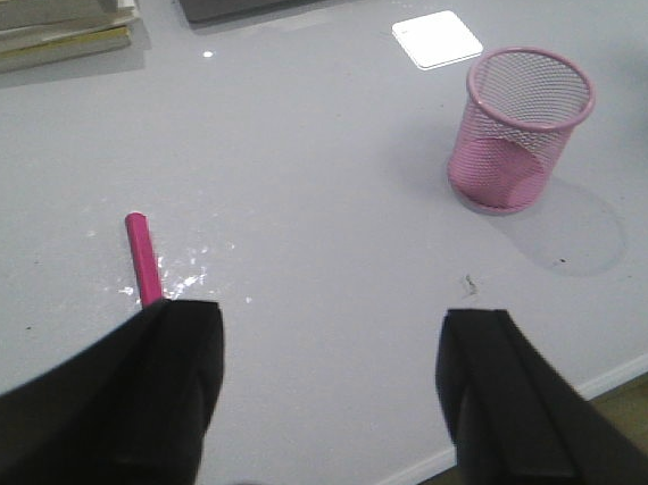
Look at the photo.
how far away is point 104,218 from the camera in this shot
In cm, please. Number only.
45.1
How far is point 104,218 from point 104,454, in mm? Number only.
405
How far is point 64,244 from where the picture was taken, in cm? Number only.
43.8
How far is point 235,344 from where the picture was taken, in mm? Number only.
389
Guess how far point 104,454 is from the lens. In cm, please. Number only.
7.7
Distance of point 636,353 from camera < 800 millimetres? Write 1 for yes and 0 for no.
1
